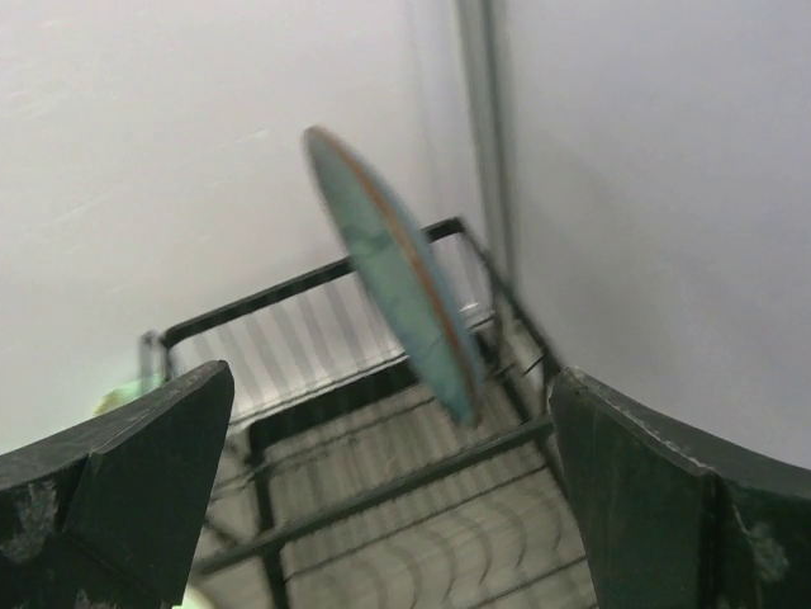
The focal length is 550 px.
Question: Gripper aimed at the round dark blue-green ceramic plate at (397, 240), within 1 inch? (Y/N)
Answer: N

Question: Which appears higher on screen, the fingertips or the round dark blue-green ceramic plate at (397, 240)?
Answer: the round dark blue-green ceramic plate at (397, 240)

